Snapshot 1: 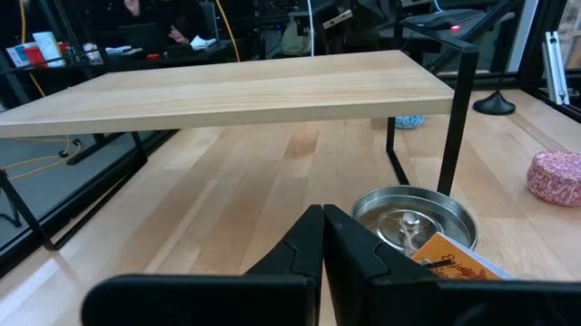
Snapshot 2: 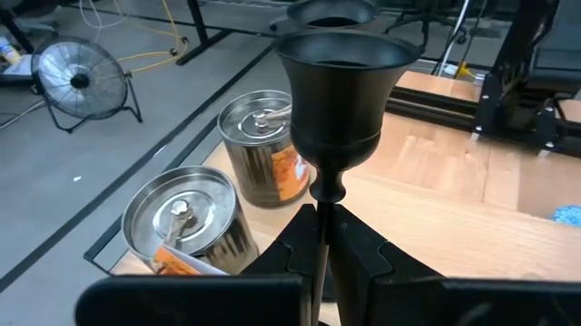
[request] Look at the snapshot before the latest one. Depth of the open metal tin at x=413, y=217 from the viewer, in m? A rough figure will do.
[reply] I'd say 0.20 metres.
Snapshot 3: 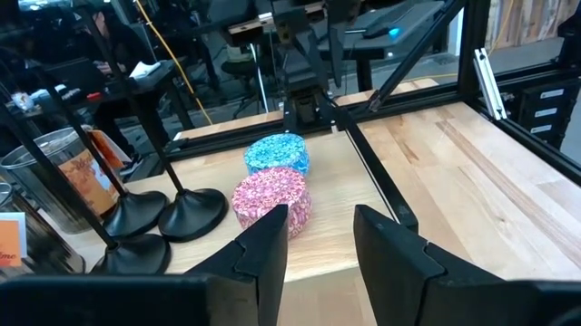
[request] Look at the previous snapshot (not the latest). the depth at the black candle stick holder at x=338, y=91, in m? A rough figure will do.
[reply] That's 0.08 metres.
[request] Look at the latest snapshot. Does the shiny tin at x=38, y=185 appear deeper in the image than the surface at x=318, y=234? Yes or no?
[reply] yes
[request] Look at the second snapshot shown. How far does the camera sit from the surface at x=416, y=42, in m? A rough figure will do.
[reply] Somewhere near 2.55 metres.
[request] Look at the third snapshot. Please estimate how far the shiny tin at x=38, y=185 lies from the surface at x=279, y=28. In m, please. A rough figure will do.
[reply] Looks like 0.28 metres.
